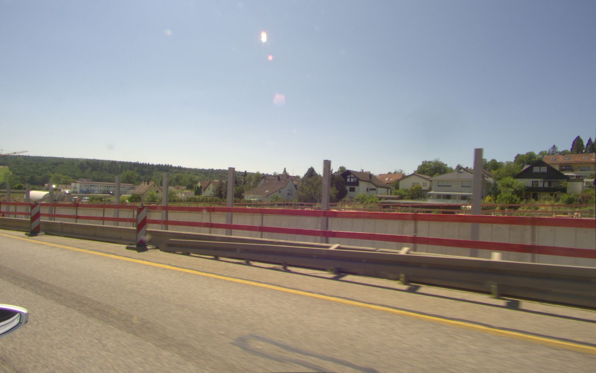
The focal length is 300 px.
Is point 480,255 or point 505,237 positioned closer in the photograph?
point 480,255

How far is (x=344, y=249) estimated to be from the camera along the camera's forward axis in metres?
33.8

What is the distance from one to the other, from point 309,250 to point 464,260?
1609 cm

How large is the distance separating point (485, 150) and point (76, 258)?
11.1m

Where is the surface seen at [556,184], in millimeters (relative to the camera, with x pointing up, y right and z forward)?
(1484, 54009, 63803)

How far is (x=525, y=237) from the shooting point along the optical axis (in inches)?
1000

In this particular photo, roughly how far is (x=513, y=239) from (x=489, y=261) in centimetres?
264

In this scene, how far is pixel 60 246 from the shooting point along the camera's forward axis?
29.3 ft

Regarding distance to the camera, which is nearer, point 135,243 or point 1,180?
point 135,243

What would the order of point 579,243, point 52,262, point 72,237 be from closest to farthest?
point 52,262
point 72,237
point 579,243

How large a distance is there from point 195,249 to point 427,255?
26.4m

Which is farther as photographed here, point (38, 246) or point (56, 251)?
point (38, 246)

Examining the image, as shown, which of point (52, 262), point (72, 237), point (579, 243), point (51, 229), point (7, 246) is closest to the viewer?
point (52, 262)

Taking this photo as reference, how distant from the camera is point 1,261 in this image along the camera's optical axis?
6875 millimetres

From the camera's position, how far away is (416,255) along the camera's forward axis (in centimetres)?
2957

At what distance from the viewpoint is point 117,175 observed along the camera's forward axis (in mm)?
19546

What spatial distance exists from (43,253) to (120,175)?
13.1 metres

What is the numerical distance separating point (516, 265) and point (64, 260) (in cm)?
3009

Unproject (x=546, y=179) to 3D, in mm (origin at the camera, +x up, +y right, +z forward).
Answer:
(2544, 52615, 64529)

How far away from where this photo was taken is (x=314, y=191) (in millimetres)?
70502

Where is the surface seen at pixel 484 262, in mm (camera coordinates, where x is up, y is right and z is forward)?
(-5849, 16202, 26523)

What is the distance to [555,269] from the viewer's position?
24.0 m

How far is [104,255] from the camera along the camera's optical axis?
24.6 ft
